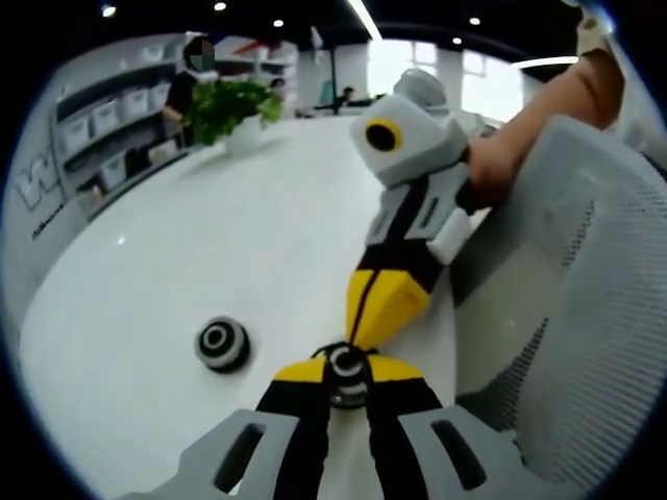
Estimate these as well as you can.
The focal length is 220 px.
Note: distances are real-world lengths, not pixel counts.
- d(point (390, 102), point (376, 267)): 0.11 m.
- sensor-to-point (213, 229) distance: 0.28 m.
- distance point (256, 163) to point (242, 384): 0.56 m.
- point (242, 384) depth value: 0.13 m.
- point (451, 94) to point (256, 163) depth separation: 2.90 m.
- 3D distance between point (213, 229) and point (451, 94): 5.36 m.
- distance camera to point (390, 102): 0.12 m.
- point (188, 363) distance from viewpoint: 0.13 m.
